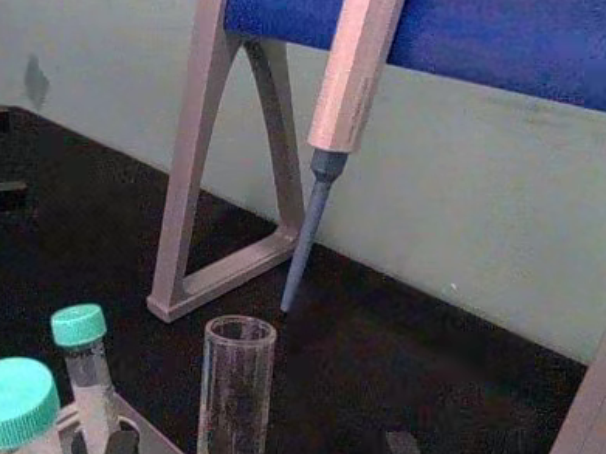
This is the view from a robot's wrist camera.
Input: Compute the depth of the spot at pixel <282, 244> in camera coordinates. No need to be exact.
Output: In this image, the depth of the spot at pixel <282, 244> is roughly 53 centimeters.
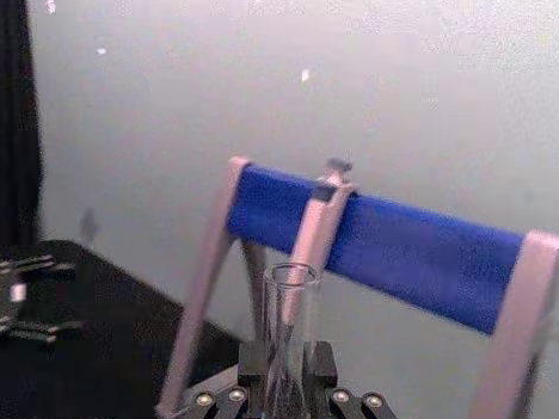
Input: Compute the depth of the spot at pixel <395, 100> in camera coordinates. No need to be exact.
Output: In this image, the depth of the spot at pixel <395, 100> is roughly 46 centimeters.
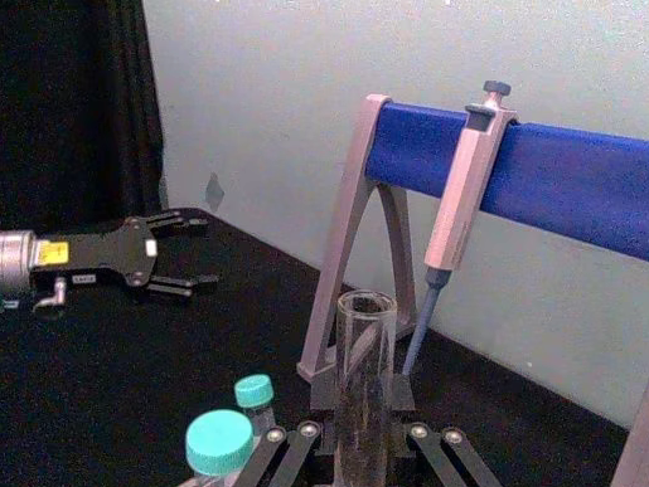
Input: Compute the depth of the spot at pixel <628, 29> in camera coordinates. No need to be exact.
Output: In this image, the depth of the spot at pixel <628, 29> is roughly 37 centimeters.
